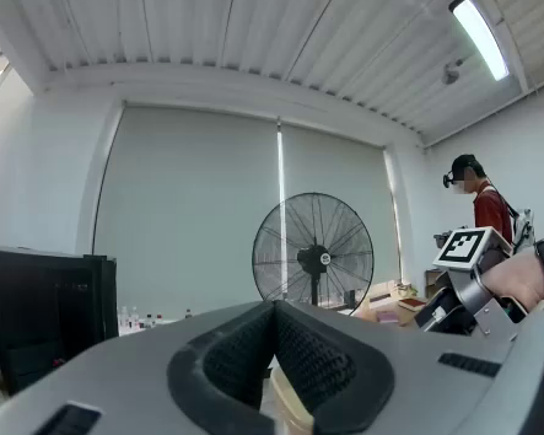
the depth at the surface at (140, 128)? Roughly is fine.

Roughly 168 cm from the viewpoint.

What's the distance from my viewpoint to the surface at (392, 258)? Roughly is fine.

Its depth is about 235 cm.

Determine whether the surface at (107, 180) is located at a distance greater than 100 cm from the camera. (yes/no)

Yes.

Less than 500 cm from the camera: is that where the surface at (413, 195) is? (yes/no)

Yes.

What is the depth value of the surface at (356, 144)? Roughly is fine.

252 cm from the camera.

